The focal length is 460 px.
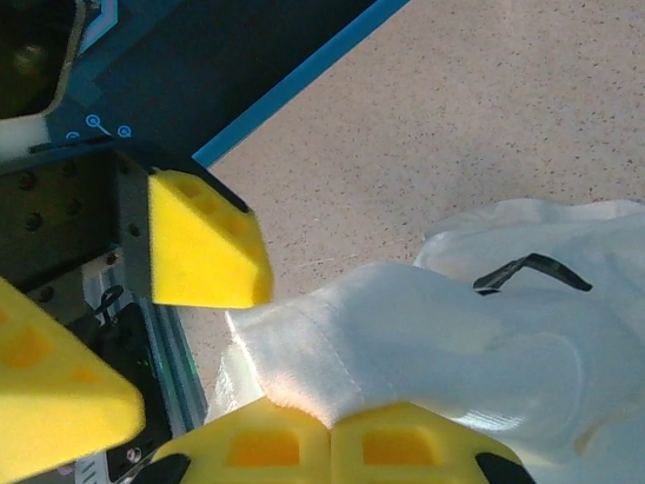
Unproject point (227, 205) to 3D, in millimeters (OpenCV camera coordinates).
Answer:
(-37, -14, 178)

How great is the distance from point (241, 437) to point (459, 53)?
555 millimetres

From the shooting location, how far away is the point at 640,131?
37.7cm

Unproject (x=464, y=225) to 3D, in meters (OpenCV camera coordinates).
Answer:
(0.124, -0.015, 0.403)

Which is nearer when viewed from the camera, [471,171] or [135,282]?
[135,282]

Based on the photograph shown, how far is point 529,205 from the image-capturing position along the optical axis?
1.266 ft

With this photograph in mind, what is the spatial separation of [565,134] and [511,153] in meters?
0.05

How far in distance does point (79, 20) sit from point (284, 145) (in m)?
0.47

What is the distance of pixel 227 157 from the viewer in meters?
0.65

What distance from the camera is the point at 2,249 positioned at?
0.15 metres

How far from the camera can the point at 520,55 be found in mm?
485

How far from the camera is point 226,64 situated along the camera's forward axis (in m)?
0.67

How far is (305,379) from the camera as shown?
7.9 cm

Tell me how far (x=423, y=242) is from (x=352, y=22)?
441 millimetres

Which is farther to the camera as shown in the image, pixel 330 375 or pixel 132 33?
pixel 132 33

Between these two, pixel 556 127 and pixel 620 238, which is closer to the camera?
pixel 620 238

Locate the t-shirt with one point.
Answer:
[476, 346]

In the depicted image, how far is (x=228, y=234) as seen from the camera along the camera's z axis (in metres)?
0.17
